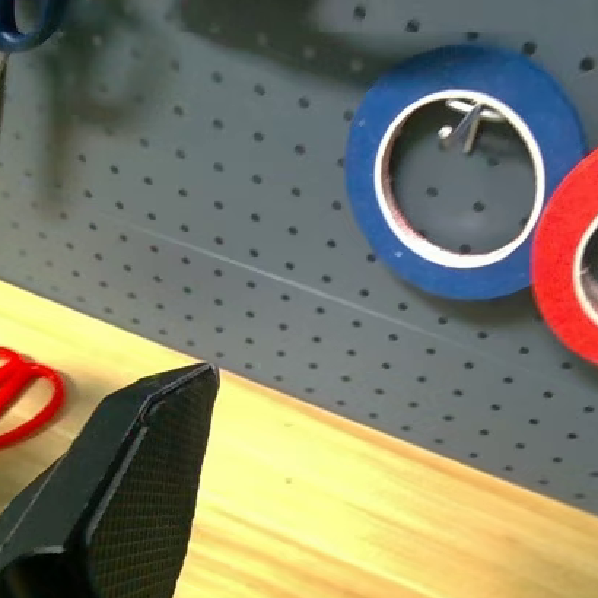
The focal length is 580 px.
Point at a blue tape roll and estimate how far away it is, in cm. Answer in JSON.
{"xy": [493, 78], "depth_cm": 23.3}
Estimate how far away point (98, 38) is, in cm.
29.9
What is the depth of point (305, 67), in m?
0.27
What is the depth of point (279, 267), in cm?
35.2
